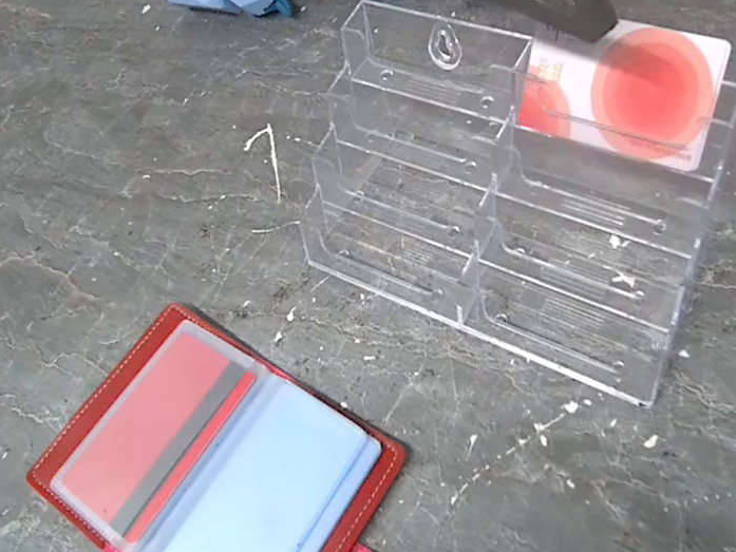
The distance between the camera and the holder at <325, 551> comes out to 319 mm.
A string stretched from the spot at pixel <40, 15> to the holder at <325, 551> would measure 520 mm.
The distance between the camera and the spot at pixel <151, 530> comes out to 340 mm.
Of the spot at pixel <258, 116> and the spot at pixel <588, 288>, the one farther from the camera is the spot at pixel <258, 116>.
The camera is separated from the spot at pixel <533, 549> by 306 mm.
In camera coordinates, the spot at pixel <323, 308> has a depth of 395 mm.
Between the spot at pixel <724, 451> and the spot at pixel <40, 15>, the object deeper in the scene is the spot at pixel <40, 15>.
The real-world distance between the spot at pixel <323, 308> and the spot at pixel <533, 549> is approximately 158 mm.
